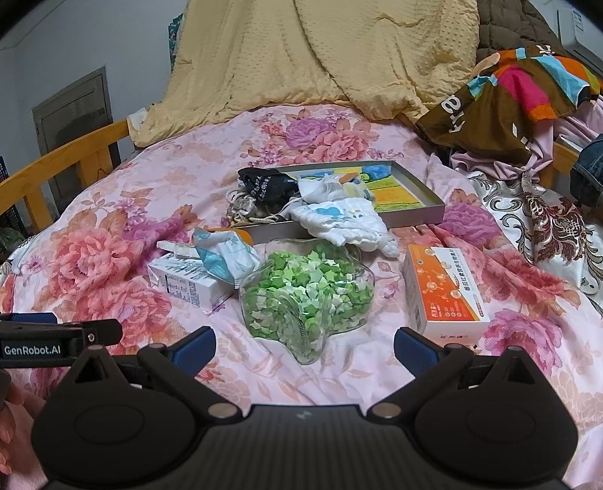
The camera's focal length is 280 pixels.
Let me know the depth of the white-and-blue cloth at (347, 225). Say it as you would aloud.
Thirty-three centimetres

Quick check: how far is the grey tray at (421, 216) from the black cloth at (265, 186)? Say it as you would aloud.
Twenty-six centimetres

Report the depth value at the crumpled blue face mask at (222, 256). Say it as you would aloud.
Thirty centimetres

